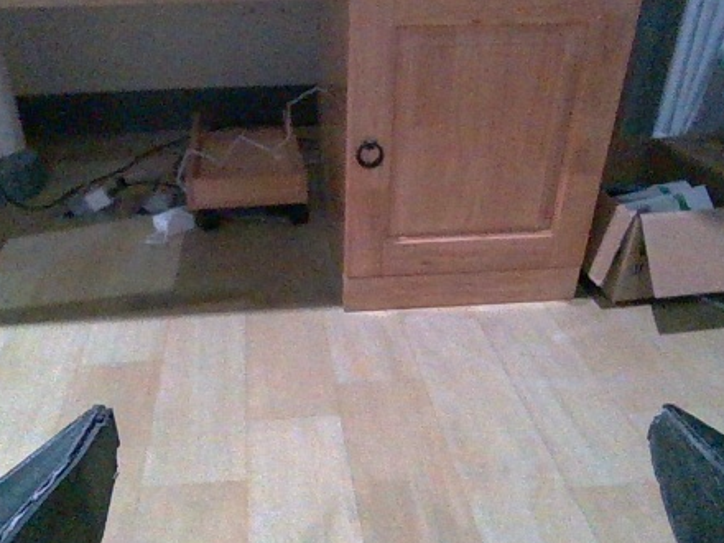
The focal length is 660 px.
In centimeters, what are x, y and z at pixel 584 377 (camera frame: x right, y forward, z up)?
(32.4, 97.1, -15.5)

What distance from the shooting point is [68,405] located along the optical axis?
2.932 feet

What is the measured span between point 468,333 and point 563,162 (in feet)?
1.00

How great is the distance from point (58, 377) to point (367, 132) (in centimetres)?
58.6

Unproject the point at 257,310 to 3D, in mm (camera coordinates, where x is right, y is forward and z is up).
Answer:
(-181, 1118, -67)

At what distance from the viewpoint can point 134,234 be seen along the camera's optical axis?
135.1cm

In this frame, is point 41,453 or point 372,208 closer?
point 41,453

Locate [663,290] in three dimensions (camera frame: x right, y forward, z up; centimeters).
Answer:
(46.3, 103.1, -2.9)

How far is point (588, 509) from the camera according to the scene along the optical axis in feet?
2.51

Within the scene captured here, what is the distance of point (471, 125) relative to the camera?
3.235 feet

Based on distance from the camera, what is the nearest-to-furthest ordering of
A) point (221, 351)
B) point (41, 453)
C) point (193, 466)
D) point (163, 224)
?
point (41, 453)
point (193, 466)
point (221, 351)
point (163, 224)

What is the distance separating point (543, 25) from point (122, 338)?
31.17 inches

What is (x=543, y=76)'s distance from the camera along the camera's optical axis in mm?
969

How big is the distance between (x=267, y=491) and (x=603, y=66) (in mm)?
753

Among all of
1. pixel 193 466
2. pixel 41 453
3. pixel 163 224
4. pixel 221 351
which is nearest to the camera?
pixel 41 453

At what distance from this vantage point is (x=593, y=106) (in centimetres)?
99.7

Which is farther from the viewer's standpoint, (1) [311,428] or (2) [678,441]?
(1) [311,428]

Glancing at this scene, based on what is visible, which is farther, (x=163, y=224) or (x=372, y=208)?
(x=163, y=224)

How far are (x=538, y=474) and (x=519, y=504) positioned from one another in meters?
0.06

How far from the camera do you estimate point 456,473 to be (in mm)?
812

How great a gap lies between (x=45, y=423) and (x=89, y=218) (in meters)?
0.67

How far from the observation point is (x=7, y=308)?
1103 mm

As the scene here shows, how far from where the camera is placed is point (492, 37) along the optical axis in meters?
0.93
